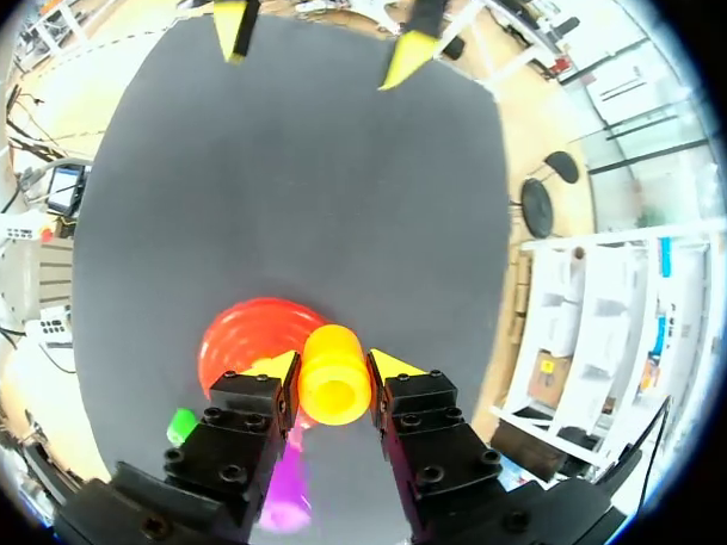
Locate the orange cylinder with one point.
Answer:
(333, 386)

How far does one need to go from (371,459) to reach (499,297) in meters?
0.329

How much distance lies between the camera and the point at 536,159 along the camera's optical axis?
1480mm

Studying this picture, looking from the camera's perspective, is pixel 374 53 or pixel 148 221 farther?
pixel 374 53

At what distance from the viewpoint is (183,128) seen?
8.74 inches

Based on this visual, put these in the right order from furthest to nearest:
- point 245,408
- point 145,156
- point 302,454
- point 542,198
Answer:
point 542,198 → point 302,454 → point 145,156 → point 245,408

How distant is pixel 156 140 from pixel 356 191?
28.1 centimetres

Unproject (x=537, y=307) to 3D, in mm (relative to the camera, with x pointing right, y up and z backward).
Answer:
(1038, -213, -1229)

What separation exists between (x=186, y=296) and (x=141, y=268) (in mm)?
73

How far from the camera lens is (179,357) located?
231mm

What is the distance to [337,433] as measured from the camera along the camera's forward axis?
0.295 metres

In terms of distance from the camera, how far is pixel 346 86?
290 mm

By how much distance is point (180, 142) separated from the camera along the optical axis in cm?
22.3

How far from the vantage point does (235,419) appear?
2.55 inches

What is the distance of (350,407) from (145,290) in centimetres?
28.3

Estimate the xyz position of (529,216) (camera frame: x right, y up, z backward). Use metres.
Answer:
(0.785, 0.252, -0.979)

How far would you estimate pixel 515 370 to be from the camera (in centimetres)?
141.7

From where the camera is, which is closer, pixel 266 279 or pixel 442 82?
pixel 266 279
